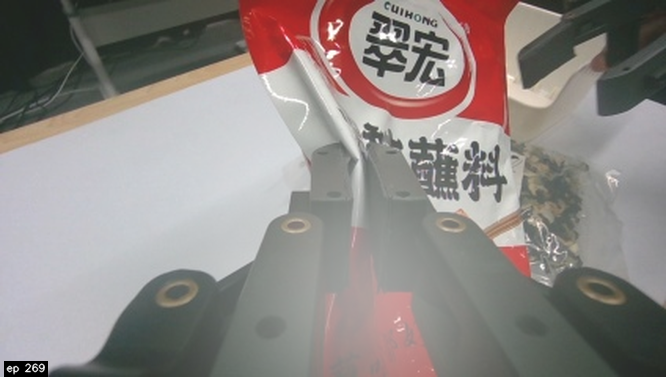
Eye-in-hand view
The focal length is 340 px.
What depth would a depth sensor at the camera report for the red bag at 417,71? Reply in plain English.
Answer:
It's roughly 14.9 centimeters from the lens.
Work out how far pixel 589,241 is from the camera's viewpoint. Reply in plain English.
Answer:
26.7 centimeters, roughly.
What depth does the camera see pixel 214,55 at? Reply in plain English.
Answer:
Depth: 194.0 centimeters.
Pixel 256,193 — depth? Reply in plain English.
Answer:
Depth: 31.8 centimeters.
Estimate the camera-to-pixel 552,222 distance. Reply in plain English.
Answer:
The camera is 26.8 centimeters from pixel 552,222.
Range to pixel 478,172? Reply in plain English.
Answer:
That's 15.4 centimeters.
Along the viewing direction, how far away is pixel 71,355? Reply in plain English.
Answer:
The depth is 21.6 centimeters.
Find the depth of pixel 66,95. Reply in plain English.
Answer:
I'd estimate 163.3 centimeters.
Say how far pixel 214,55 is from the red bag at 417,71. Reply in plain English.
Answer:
Roughly 205.5 centimeters in a straight line.
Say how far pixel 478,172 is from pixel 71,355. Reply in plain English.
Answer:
That's roughly 26.7 centimeters.
